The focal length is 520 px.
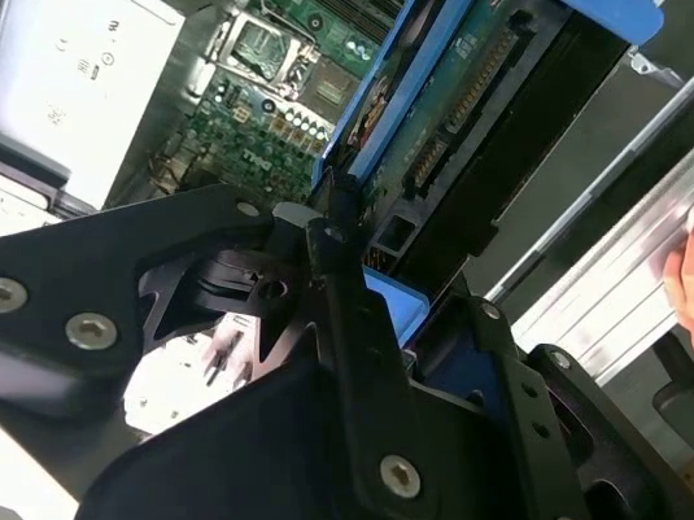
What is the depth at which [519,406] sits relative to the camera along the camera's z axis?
88 millimetres

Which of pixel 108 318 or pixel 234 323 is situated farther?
pixel 234 323

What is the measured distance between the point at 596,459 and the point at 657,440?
86.10 inches

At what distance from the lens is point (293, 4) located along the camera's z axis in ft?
1.234

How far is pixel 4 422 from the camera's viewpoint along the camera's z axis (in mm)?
63

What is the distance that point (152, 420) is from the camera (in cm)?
64.8

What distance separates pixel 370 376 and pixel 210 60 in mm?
371

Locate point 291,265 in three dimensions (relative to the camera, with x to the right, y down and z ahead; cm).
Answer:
(-1.2, 0.1, 11.4)

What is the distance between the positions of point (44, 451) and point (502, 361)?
0.078 metres

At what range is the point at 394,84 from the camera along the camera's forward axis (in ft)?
0.511

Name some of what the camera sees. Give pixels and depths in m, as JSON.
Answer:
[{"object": "disk", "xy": [455, 90], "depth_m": 0.111}]

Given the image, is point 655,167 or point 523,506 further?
point 655,167

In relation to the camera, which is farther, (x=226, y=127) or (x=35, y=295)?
(x=226, y=127)

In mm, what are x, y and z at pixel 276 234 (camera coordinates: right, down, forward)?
(-16, -6, 115)

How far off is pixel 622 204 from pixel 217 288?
0.260 metres

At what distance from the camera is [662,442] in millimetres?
1890

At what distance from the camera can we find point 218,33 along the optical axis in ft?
1.199

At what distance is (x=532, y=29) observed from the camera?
10.0 cm
